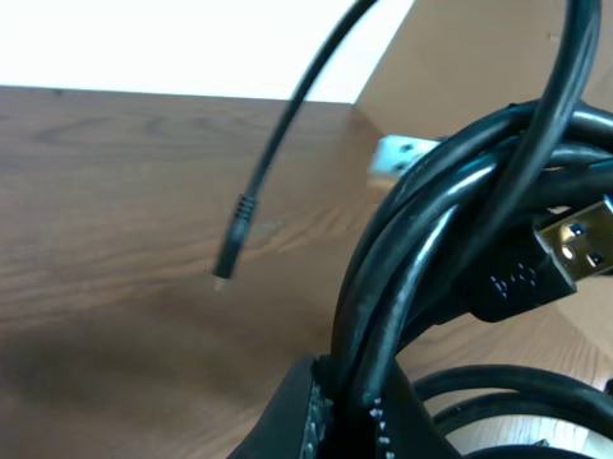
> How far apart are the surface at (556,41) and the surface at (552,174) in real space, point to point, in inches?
~31 inches
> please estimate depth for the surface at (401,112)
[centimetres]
~94 centimetres
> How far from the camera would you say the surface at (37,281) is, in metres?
~0.40 metres
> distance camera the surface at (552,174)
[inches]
~3 inches
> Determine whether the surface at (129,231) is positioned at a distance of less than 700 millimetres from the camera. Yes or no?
yes
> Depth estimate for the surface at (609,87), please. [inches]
~26 inches
